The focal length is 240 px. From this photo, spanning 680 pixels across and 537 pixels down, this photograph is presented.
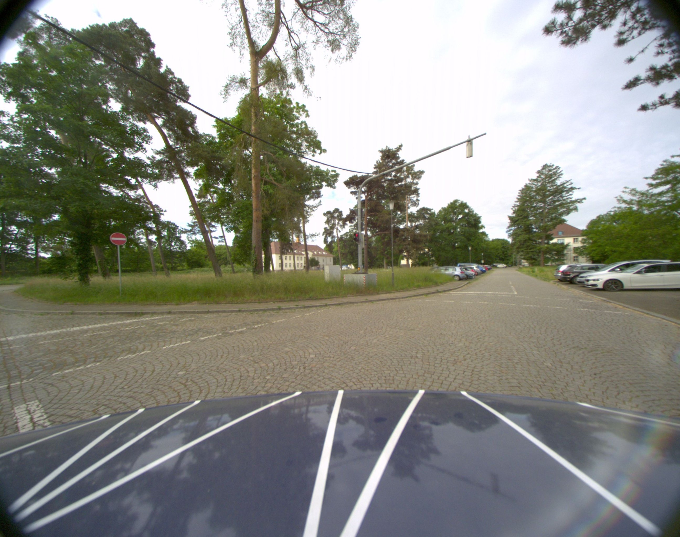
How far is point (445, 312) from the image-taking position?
823 centimetres

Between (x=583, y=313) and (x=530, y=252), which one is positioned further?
(x=530, y=252)

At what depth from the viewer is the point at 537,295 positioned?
12312mm

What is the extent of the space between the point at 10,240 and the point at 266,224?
7014 centimetres

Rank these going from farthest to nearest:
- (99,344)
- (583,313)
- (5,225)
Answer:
(5,225) > (583,313) > (99,344)

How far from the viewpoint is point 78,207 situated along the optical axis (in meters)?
11.2

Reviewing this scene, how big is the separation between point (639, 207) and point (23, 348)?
32682 mm

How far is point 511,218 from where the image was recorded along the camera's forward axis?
240 ft

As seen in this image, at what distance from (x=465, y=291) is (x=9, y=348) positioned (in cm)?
1796

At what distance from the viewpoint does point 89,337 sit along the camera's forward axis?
6369 millimetres

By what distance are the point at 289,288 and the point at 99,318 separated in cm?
724

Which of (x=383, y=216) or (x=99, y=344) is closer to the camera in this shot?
(x=99, y=344)

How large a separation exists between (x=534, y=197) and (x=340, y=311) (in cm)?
8630

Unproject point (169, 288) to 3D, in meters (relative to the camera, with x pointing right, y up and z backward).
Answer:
(-8.39, -0.85, -11.66)

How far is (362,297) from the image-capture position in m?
12.4

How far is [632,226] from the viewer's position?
55.2ft

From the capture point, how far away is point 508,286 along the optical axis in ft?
54.4

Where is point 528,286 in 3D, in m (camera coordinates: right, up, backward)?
(13.06, -1.07, -16.63)

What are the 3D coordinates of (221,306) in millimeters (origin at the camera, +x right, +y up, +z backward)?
(-5211, -1546, -10384)

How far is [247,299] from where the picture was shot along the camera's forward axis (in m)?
11.0

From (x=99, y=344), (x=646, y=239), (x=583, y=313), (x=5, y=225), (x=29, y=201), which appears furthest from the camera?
(x=5, y=225)

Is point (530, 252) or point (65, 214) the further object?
point (530, 252)

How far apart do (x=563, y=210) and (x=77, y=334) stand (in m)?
88.4
